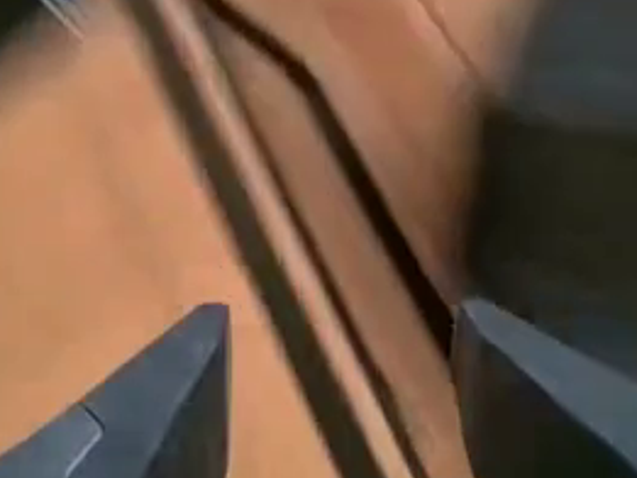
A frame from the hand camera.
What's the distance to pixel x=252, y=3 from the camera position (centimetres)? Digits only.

41.0

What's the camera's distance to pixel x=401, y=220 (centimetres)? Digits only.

37.8

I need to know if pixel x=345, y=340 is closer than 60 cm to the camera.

yep

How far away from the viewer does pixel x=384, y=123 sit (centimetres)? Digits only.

38.3

